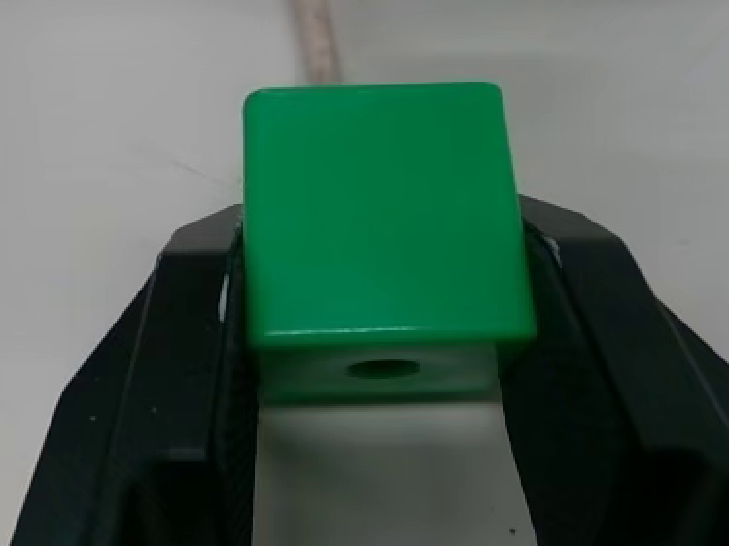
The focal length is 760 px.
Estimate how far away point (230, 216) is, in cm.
9.0
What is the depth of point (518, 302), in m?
0.075
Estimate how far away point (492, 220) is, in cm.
7.7
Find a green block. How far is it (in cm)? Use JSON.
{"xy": [381, 218], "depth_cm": 7.7}
